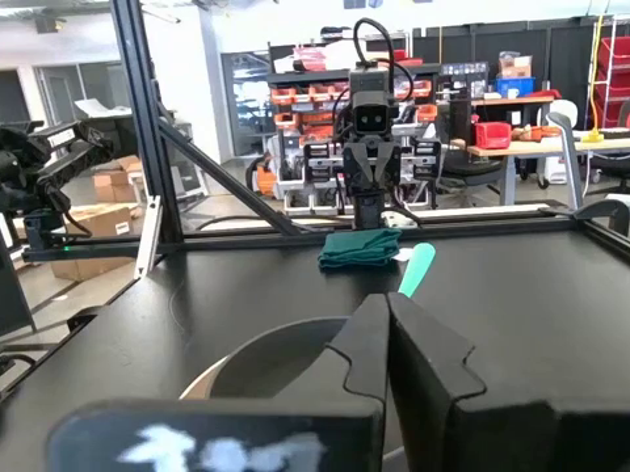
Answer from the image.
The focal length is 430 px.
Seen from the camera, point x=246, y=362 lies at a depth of 0.31 m.
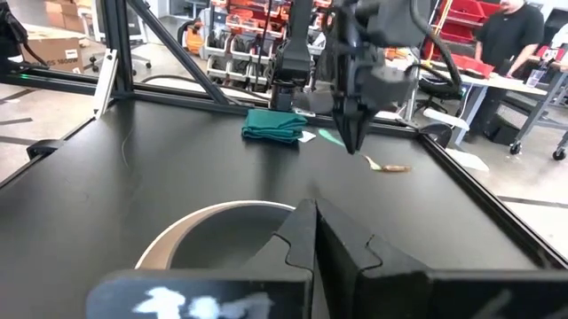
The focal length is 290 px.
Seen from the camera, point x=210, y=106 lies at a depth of 0.66 m.
